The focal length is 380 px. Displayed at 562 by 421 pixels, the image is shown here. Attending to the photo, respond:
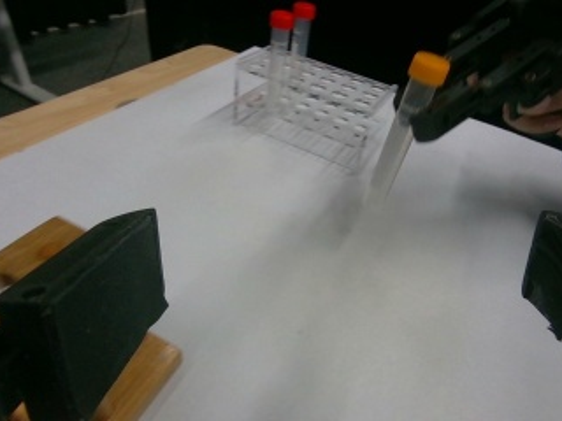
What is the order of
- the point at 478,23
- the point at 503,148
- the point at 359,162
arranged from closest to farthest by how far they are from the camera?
the point at 478,23 → the point at 359,162 → the point at 503,148

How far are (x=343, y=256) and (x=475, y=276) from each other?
0.111 m

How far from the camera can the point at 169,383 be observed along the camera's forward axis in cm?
22.0

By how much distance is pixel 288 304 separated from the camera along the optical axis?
0.267m

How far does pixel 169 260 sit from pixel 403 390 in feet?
0.599

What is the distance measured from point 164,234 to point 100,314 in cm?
24.4

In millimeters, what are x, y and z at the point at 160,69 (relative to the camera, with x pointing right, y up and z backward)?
(-176, 208, -573)

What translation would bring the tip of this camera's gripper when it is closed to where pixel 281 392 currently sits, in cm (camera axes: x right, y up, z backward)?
(-1.7, -9.8, -10.9)

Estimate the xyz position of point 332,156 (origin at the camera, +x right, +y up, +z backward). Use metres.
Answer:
(0.056, 0.058, -0.408)

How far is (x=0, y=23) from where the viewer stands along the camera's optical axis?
144.3 centimetres

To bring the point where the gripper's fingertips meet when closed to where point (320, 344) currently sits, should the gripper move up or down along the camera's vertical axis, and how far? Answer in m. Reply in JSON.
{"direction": "down", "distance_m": 0.080}

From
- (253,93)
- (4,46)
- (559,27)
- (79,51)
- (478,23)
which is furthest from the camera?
(79,51)

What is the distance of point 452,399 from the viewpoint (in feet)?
0.742

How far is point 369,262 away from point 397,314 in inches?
1.97

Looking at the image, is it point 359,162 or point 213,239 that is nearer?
point 213,239

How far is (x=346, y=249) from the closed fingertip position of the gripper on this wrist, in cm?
20.5

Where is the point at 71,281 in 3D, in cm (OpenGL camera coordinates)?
(-3.2, -1.1, -6.1)

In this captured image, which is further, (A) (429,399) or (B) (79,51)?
(B) (79,51)

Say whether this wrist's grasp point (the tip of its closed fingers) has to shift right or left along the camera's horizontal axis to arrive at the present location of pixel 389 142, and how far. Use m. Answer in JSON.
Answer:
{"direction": "right", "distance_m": 0.053}

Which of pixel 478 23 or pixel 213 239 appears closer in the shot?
pixel 478 23

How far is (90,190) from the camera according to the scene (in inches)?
13.14

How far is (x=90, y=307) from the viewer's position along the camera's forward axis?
6.5 cm

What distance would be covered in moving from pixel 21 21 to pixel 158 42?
101.4cm

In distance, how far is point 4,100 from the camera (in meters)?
1.584

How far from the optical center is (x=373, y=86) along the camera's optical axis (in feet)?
1.318

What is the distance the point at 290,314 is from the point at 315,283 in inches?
1.34

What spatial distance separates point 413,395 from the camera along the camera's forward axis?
226mm
